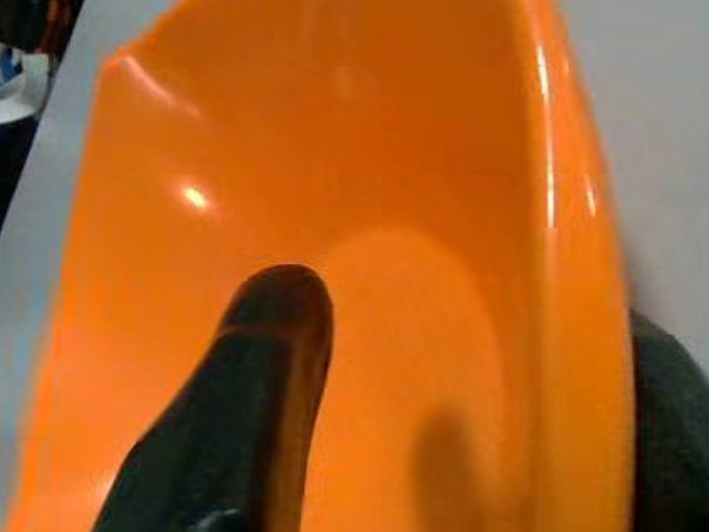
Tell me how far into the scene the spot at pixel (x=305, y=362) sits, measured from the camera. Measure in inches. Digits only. 3.2
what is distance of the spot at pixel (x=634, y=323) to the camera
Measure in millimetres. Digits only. 77
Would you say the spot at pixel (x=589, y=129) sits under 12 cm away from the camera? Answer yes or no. yes
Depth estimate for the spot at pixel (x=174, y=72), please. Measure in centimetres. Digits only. 19.2
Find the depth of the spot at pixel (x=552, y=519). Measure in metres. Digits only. 0.061
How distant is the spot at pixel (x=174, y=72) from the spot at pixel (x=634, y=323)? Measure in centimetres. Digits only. 15.4
